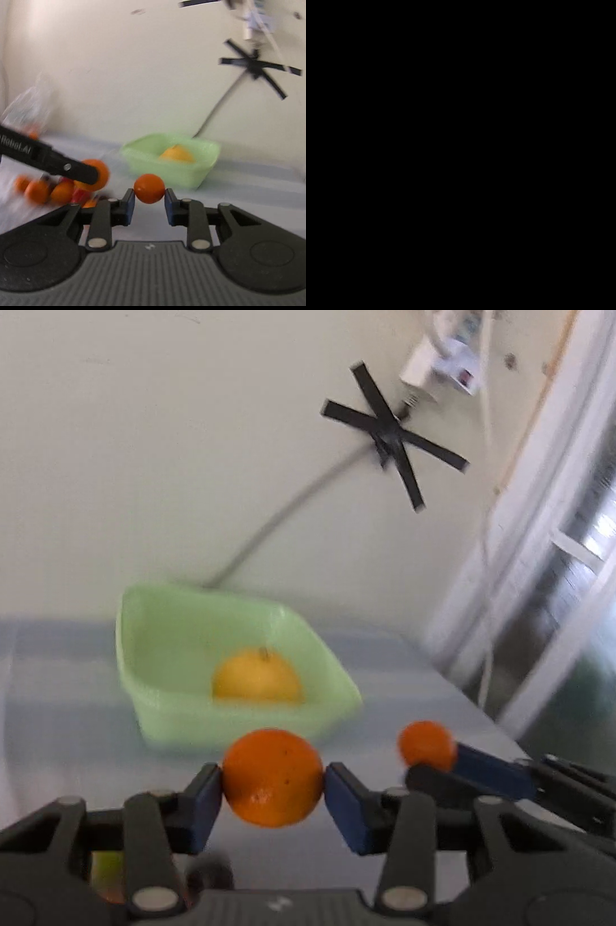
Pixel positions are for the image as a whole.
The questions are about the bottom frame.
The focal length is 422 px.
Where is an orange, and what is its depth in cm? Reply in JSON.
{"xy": [272, 778], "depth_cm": 13.5}
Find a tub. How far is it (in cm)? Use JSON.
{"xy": [179, 624], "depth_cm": 37.8}
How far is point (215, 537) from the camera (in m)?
0.391
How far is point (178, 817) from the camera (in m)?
0.099
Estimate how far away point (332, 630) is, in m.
0.522
